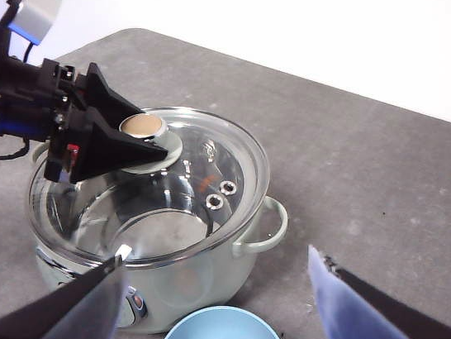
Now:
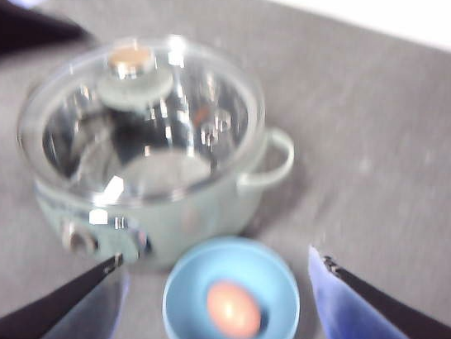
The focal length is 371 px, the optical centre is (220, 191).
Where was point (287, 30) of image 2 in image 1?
[278, 94]
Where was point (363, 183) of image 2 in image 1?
[352, 245]
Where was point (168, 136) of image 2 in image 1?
[167, 197]
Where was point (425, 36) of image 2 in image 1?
[408, 104]
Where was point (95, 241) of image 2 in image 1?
hidden
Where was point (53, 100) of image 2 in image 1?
hidden
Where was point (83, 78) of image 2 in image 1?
hidden
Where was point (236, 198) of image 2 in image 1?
[232, 259]
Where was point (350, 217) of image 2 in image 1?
hidden
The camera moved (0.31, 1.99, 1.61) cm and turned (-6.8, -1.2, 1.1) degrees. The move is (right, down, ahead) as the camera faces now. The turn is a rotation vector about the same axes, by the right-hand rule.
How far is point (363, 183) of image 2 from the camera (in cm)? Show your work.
In image 1: (352, 245)
Lens distortion: small
With the camera's turn undone = (352, 245) rotated by (6.8, 1.2, -1.1) degrees = (360, 198)
Parallax in y = 198 − 183 = 15 px
Pixels from centre = 198 − 191 = 7 px
Depth = (focal length × move down − pixels from centre × move ahead) / parallax = (371 × 1.99 − 7 × 1.61) / 15 = (738.29 − 11.27) / 15 = 727.02 / 15 = 48.5 cm
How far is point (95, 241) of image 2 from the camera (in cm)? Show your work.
In image 1: hidden, so can't triangulate
Estimated depth ≈ 33.7 cm
